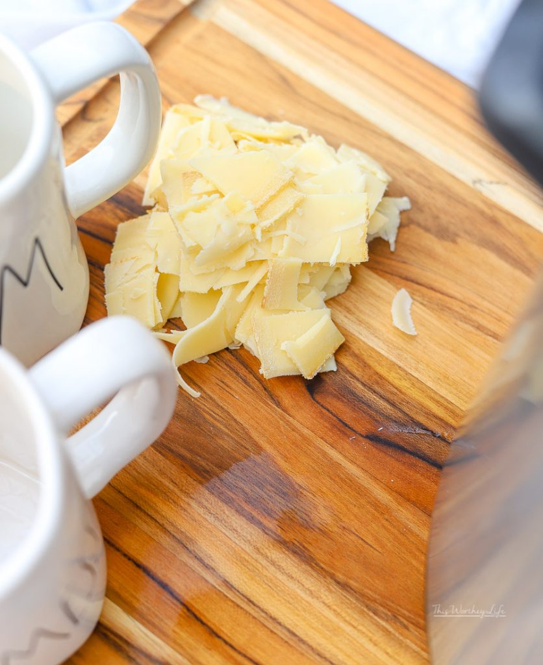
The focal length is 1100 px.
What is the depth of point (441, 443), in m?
0.46
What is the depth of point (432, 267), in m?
0.49
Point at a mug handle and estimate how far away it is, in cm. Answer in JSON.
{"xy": [133, 113], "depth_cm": 43.0}
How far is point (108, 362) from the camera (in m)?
0.34
